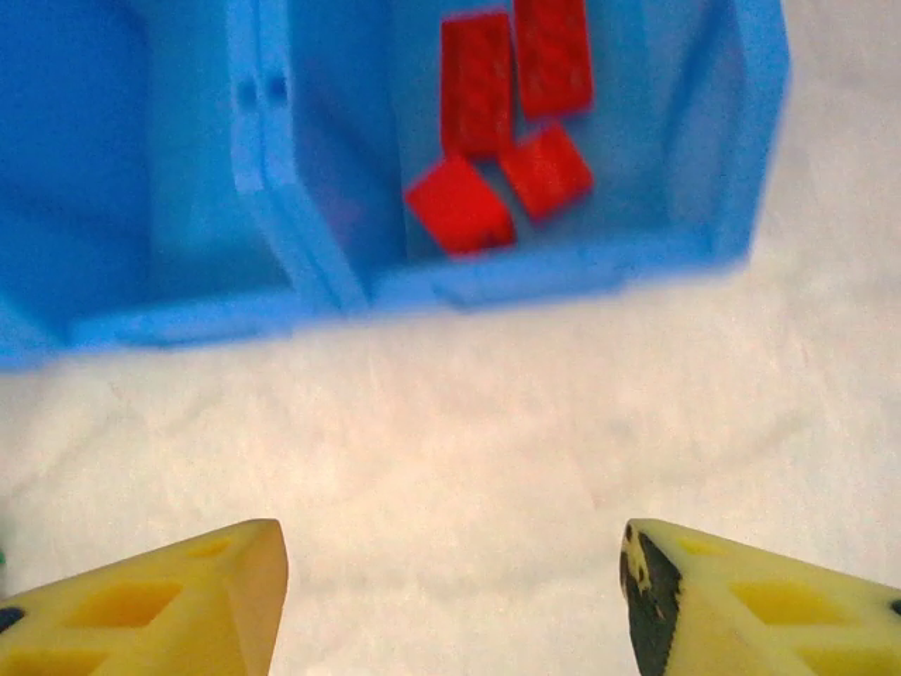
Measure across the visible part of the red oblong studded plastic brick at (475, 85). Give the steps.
Physical size ≈ 3.3 cm
Edge pixels: (441, 85), (513, 85)
Size in pixels = 513 - 441 = 72 px
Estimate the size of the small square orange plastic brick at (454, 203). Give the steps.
Physical size ≈ 4.2 cm
Edge pixels: (430, 172), (489, 247)
Size in pixels = √((489 - 430)² + (247 - 172)²) = 95 px
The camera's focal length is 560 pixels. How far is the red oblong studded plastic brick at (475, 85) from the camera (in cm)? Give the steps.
Distance from the camera = focal length × physical size / size in pixels = 560 × 3.3 / 72 = 25.7 cm
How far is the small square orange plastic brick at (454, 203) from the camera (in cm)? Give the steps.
Distance from the camera = focal length × physical size / size in pixels = 560 × 4.2 / 95 = 24.8 cm
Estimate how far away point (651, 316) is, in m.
0.25
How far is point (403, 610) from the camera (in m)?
0.26
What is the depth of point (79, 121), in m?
0.28
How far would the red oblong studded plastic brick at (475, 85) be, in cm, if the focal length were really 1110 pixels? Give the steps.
Distance from the camera = focal length × physical size / size in pixels = 1110 × 3.3 / 72 = 50.9 cm
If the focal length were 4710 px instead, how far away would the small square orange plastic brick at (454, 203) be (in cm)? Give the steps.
Distance from the camera = focal length × physical size / size in pixels = 4710 × 4.2 / 95 = 208.2 cm
